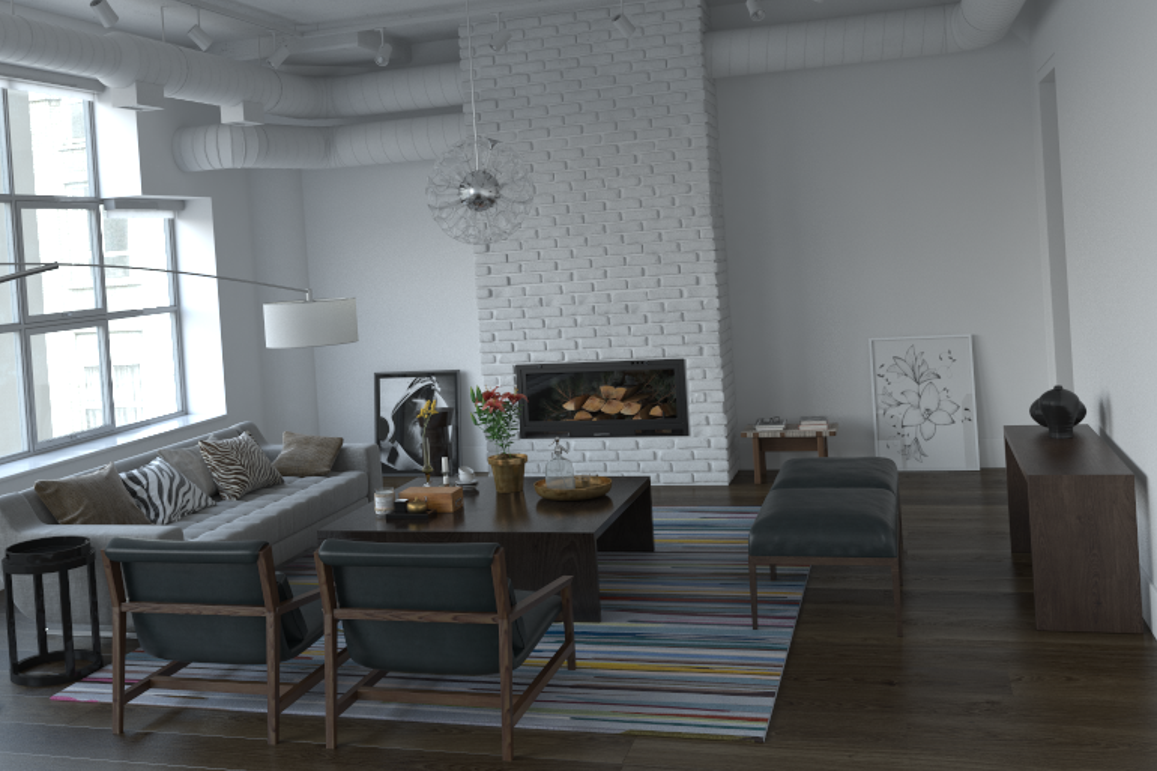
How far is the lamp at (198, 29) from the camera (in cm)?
759.5
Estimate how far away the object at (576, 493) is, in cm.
658.9
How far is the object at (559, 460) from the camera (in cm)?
664.6
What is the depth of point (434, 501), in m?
6.455
